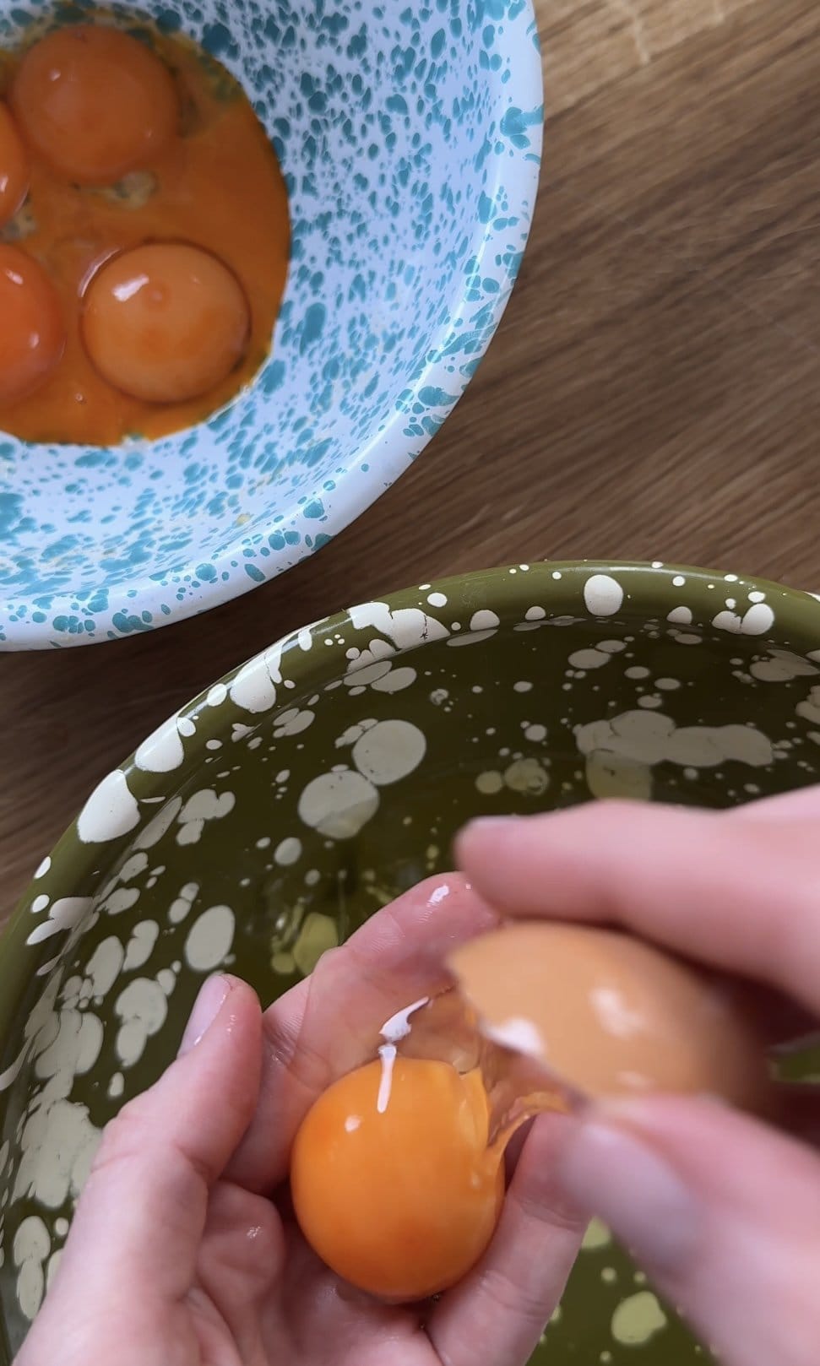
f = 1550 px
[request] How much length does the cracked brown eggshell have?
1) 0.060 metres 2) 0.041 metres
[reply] 2
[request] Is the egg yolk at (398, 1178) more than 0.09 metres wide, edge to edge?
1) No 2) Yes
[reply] 1
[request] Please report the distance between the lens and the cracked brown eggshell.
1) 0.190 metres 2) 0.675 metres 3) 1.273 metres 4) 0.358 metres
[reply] 1
